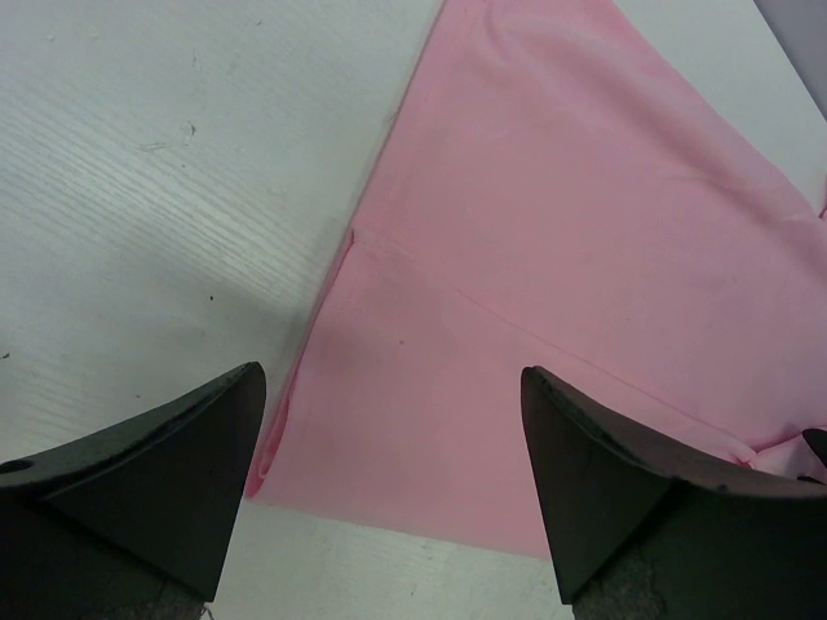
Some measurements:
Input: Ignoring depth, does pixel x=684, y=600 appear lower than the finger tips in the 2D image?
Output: Yes
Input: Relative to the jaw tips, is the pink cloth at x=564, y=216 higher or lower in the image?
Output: Higher
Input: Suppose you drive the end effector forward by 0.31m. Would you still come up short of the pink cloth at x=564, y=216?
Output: No
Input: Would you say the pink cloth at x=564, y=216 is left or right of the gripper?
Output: right
